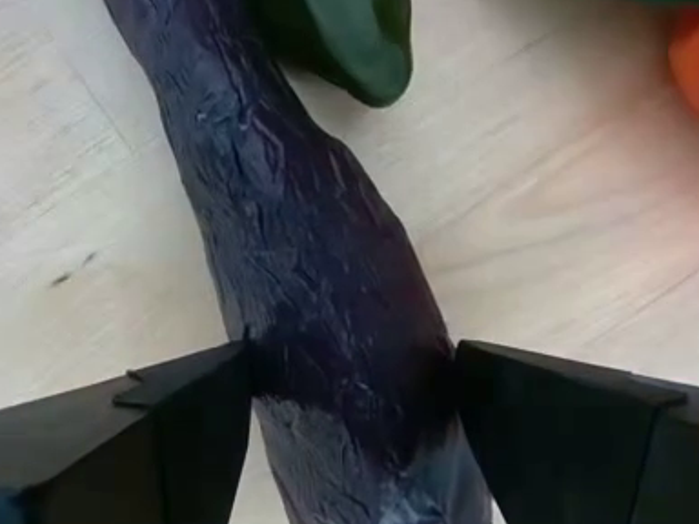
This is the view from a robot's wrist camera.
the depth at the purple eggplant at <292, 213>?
9.5 cm
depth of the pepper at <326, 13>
10.6 cm
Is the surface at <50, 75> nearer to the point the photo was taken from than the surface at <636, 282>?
yep
